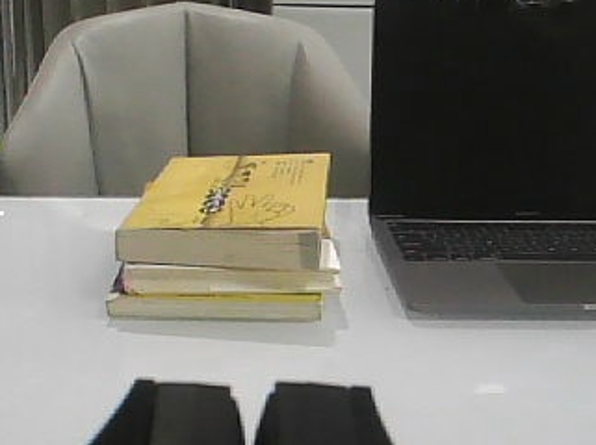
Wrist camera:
the point at x=71, y=76 further from lens than the point at x=531, y=440 Yes
Give me the depth of the point at x=429, y=88. It's about 83.6 cm away.
What is the Euclidean distance between the point at x=244, y=117 and the point at x=429, y=88? About 42.7 cm, straight-line.
Depth check: which is nearer the camera, the point at x=296, y=254 or the point at x=316, y=390? The point at x=316, y=390.
